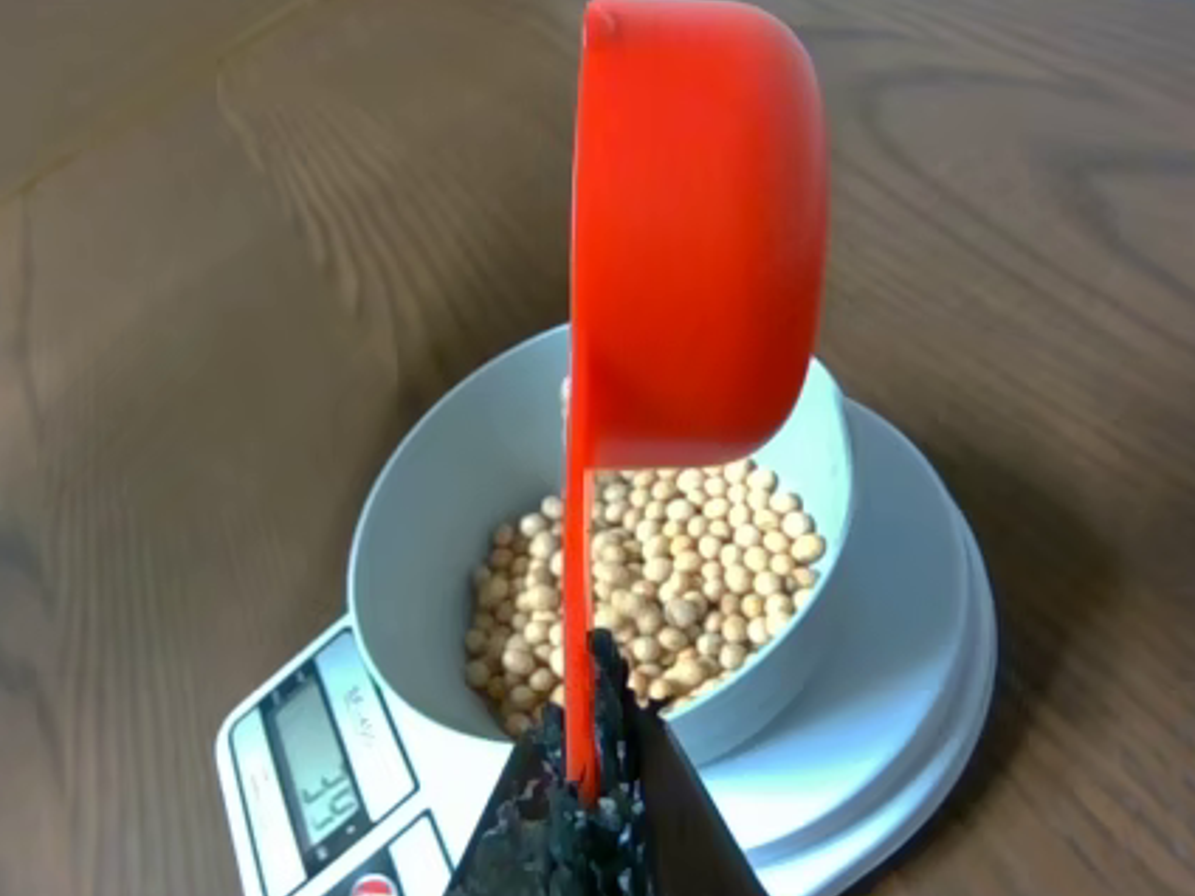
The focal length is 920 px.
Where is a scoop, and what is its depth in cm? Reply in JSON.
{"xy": [700, 156], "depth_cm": 9.6}
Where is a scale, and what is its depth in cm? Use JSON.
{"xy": [356, 784], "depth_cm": 25.8}
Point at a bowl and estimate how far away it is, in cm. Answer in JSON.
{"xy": [474, 466], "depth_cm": 24.9}
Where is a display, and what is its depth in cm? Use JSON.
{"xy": [305, 725], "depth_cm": 28.0}
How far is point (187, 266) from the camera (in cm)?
56.7
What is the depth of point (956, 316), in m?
0.31
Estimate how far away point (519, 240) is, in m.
0.44
